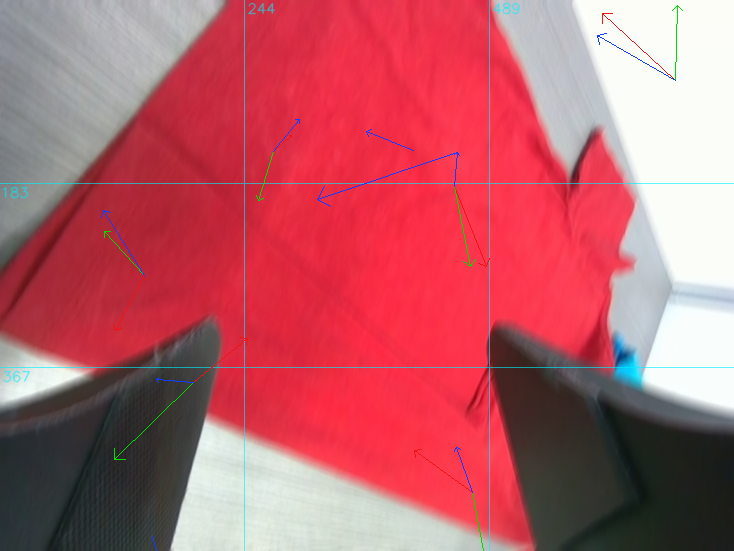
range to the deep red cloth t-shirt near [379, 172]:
32.4 centimeters.
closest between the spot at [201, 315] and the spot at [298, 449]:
The spot at [201, 315].
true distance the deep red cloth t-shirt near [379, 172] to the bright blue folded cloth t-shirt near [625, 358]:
52.0 centimeters.
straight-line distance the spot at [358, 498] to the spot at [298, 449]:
8.6 centimeters.
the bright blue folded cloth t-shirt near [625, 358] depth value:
64.3 centimeters.
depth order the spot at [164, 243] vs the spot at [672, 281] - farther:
The spot at [672, 281].
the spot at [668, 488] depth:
6.4 centimeters.
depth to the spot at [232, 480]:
28.0 centimeters.
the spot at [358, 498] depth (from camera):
35.8 centimeters.
